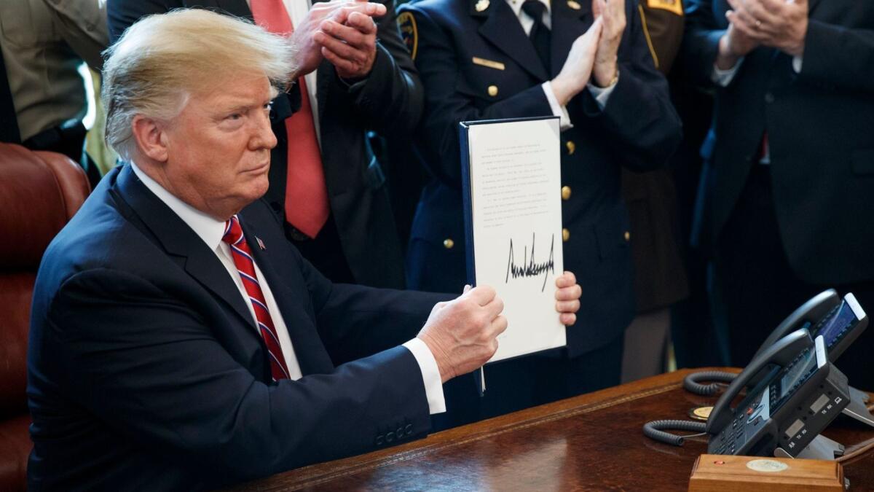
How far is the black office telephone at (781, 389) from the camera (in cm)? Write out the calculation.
Opposite edges: (708, 452), (824, 341)
Physical size parallel to the image plane: about 25.5 cm
Size in the image = sqrt((824 - 708)^2 + (452 - 341)^2) = 161 px
Focal length: about 1070 px
Depth = focal length * physical size / size in the image = 1070 * 25.5 / 161 = 169.5 cm
